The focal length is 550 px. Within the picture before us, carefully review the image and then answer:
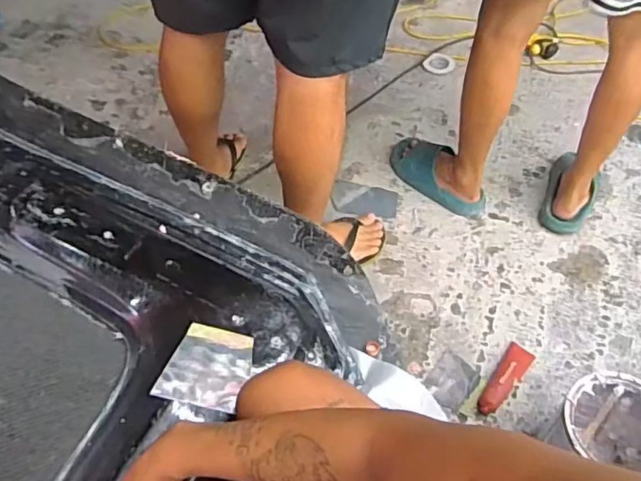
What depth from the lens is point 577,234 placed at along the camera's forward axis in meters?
1.20

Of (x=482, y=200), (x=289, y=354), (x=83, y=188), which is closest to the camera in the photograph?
(x=289, y=354)

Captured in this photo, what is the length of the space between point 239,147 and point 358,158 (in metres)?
0.29

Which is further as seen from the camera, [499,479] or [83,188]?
[83,188]

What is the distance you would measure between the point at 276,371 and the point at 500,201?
32.86 inches

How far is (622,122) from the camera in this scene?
0.99 meters

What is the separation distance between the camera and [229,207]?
81.2 cm

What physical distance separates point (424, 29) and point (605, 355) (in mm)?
1157

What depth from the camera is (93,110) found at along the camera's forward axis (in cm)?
150.0

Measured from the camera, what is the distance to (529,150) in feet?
4.55

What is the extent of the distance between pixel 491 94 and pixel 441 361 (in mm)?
502

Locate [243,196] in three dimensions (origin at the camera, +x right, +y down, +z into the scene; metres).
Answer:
(-0.111, -0.063, 0.809)

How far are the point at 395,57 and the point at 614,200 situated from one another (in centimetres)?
75.6

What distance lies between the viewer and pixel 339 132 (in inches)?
34.13

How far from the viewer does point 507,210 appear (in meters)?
1.25

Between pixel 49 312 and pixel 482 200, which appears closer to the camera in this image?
pixel 49 312

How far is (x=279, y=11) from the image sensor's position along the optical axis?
0.73 metres

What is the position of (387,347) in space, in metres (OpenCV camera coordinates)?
(0.095, 0.150, 0.779)

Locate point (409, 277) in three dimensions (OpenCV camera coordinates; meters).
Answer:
(0.187, 0.076, 1.151)

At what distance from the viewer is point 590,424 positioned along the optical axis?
83.9cm

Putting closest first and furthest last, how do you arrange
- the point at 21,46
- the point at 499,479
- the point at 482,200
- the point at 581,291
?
the point at 499,479, the point at 581,291, the point at 482,200, the point at 21,46

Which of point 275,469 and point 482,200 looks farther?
point 482,200

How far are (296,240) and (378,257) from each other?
400mm
